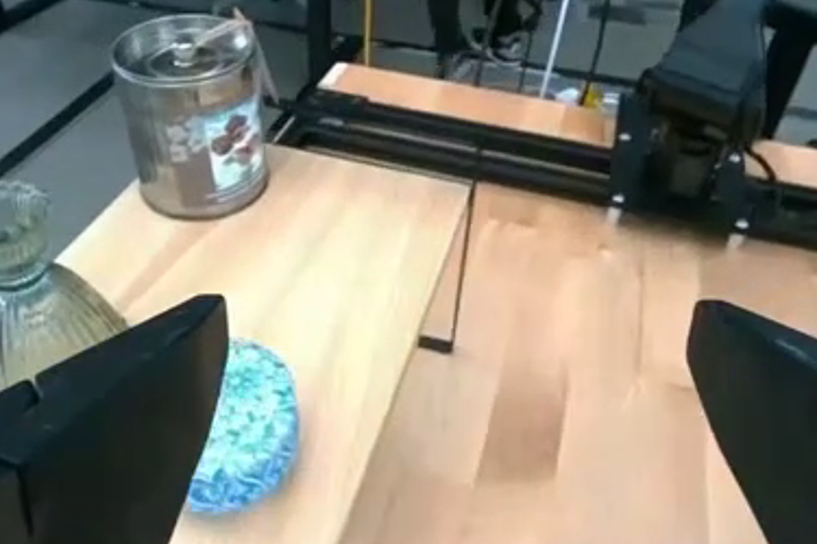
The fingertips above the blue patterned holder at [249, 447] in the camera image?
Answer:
Yes.
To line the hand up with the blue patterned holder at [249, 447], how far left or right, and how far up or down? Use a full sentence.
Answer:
The planar move that aligns the end effector with the blue patterned holder at [249, 447] is 6.0 cm left and 10.9 cm down.
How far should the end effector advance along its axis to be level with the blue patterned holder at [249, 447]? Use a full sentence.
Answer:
Only counting the approach direction, the blue patterned holder at [249, 447] is forward of the fingertip plane by 10.7 cm.
